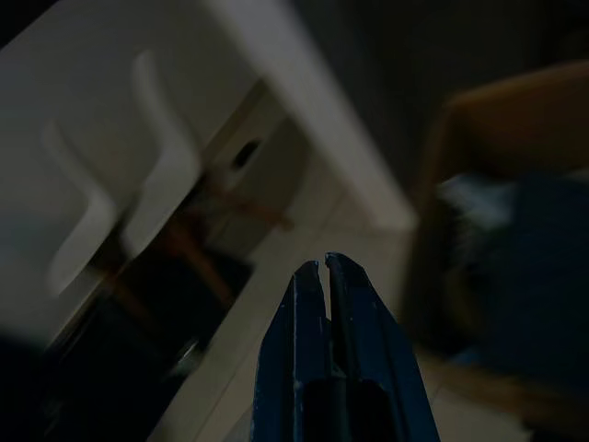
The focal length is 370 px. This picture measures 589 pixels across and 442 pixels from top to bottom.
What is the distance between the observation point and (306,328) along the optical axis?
0.07 metres

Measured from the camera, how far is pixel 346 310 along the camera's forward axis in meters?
0.08

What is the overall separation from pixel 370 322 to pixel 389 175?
840 millimetres

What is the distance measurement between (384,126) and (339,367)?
85.6 cm

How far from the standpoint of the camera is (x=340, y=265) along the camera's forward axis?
3.81 inches

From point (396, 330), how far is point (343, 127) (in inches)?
31.89

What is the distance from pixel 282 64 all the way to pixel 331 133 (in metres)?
0.19

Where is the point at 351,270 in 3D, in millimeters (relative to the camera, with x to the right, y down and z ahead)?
(14, 14, 95)

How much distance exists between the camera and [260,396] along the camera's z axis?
0.07 meters

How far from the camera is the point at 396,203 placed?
0.93 metres

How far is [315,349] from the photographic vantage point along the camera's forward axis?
2.81 inches

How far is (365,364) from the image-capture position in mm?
69

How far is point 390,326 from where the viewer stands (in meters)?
0.08

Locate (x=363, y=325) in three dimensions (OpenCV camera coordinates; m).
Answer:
(0.014, 0.022, 0.076)

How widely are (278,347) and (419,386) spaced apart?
1.08 inches

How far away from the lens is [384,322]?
7.7cm

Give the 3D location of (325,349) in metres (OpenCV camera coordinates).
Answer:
(0.006, 0.025, 0.072)
